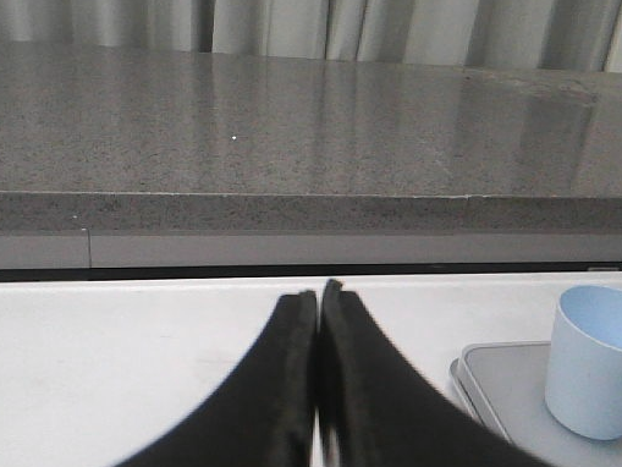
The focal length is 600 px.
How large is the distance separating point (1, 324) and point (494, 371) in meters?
0.409

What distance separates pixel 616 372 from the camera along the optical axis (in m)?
0.374

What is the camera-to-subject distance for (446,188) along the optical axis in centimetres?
61.5

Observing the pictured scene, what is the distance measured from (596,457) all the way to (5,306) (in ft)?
1.600

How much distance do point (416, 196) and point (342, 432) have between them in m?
0.525

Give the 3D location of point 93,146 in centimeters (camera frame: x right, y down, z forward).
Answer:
(-23.4, -9.4, 64.6)

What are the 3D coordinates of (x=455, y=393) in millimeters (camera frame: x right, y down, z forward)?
(116, 128, 493)

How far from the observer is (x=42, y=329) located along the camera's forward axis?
0.526m

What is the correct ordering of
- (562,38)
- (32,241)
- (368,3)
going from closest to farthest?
1. (32,241)
2. (368,3)
3. (562,38)

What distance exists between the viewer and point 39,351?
502 millimetres

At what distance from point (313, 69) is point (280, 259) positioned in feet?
1.781

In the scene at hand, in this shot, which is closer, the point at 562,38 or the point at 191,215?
the point at 191,215

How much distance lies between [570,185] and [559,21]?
697mm

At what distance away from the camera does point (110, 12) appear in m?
1.051

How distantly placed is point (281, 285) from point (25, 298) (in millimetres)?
238

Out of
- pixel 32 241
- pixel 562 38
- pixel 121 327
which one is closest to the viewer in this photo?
pixel 121 327

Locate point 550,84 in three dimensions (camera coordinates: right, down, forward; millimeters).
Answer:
(441, -274, 1089)

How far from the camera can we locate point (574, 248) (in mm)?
678

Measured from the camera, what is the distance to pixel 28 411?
44.7 cm

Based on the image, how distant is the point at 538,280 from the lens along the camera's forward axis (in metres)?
0.660

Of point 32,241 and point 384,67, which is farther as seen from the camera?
point 384,67

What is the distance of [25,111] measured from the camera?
72.4cm

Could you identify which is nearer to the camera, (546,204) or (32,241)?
(32,241)
